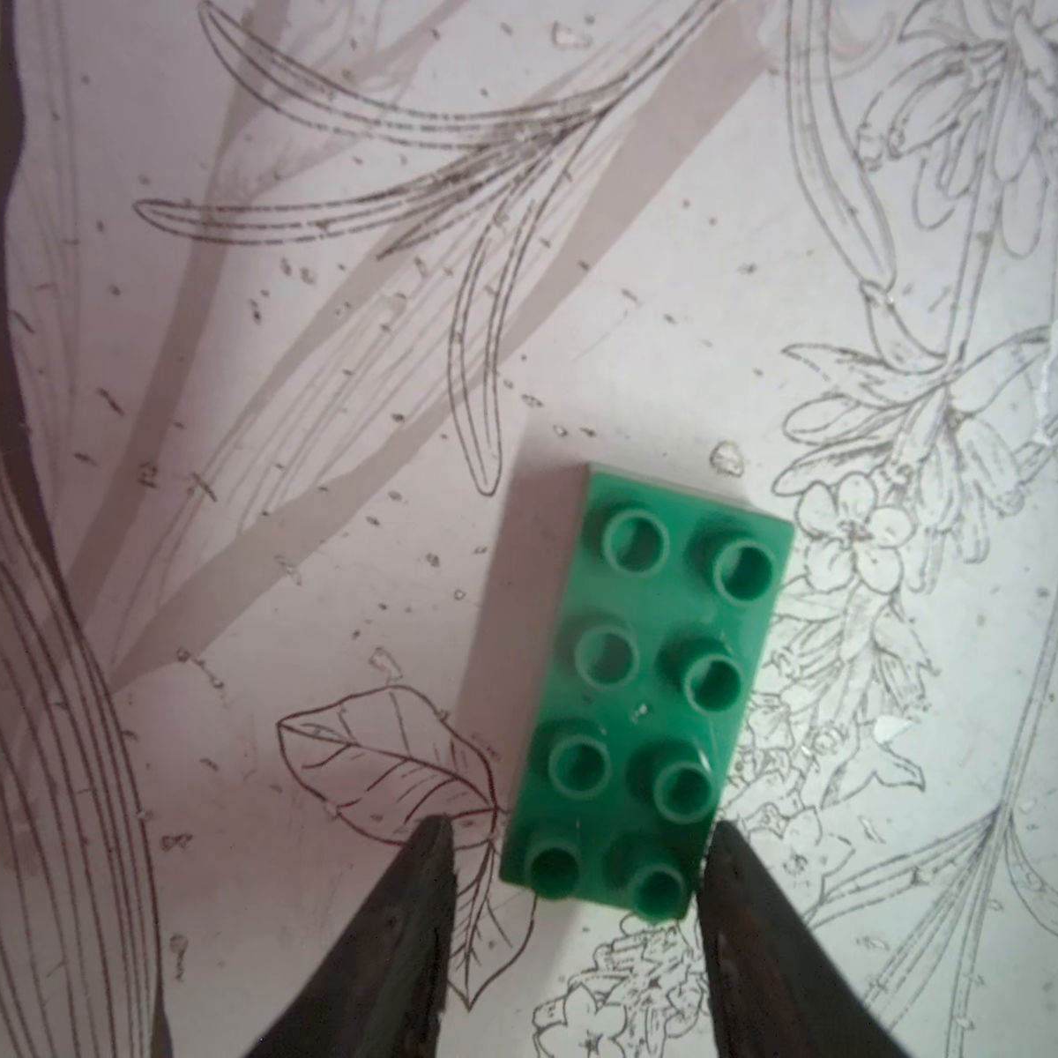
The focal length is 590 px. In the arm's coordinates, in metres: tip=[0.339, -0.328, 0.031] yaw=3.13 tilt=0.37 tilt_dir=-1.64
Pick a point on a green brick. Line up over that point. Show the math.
Green brick: at (677, 567)
Where the gripper would land: (583, 853)
Error right in the picture ≈ 0.013 m
Error up in the picture ≈ 0.044 m
Picture right, in the arm's axes = (cos(yaw), sin(yaw)) = (cos(3.13), sin(3.13)) = (-1.000, 0.012)
Picture up, in the arm's axes = (-sin(yaw), cos(yaw)) = (-0.012, -1.000)
Move = error right * picture right + error up * picture up = 0.013 * (-1.000, 0.012) + 0.044 * (-0.012, -1.000) = (-0.014, -0.044) m
Target = tip + move = (0.339, -0.328) + (-0.014, -0.044) = (0.325, -0.372) m
Length of the move = sqrt((-0.014)^2 + (-0.044)^2) = 0.046 m
Lined up already (within 0.02 m)? 0.046 >= 0.02, so no
